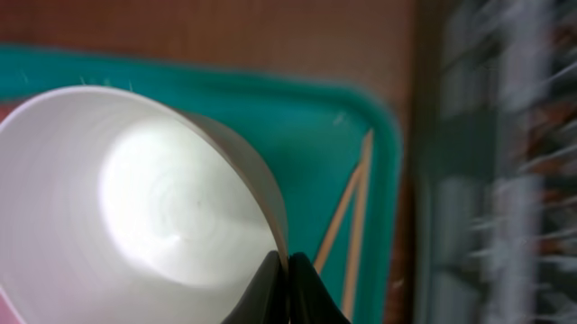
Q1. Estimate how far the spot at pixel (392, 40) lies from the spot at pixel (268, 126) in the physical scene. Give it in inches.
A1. 4 in

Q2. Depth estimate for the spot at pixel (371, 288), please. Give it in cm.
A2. 20 cm

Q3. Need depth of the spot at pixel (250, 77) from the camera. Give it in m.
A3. 0.22 m

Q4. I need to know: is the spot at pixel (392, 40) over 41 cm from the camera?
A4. No

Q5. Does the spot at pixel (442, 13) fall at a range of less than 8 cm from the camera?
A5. No

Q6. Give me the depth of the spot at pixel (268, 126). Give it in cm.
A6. 21 cm

